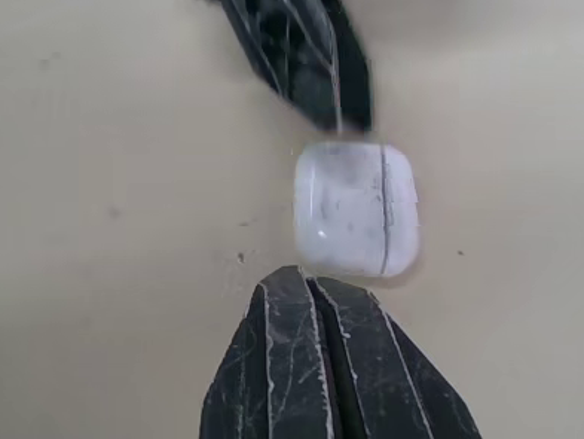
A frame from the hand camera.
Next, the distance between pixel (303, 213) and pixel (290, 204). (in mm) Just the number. 6
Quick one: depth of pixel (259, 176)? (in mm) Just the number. 215
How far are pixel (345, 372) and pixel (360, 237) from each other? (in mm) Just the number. 143
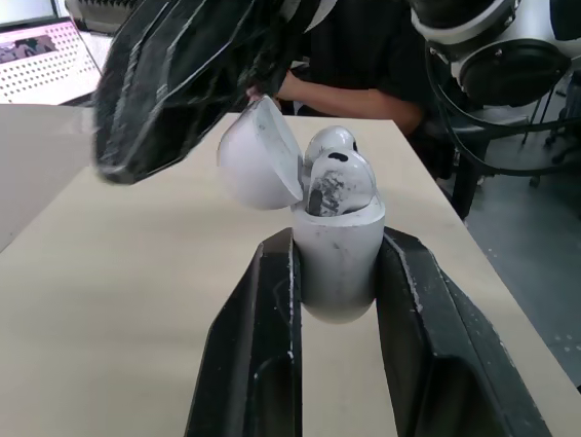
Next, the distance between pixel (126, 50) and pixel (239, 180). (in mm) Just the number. 37
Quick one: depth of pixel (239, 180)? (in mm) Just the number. 73
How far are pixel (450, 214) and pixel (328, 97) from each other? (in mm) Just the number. 526
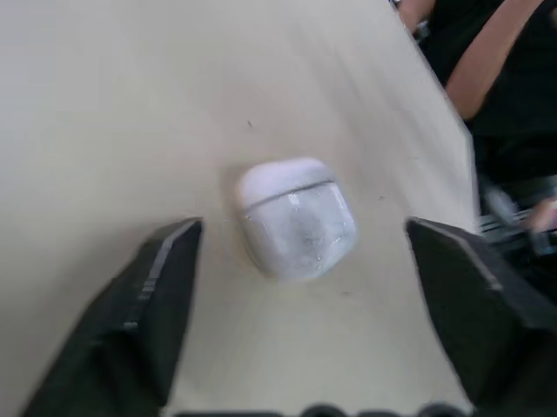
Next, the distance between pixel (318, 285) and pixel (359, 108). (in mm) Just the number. 149
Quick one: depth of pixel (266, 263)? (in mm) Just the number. 115
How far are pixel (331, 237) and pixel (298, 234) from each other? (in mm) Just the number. 15
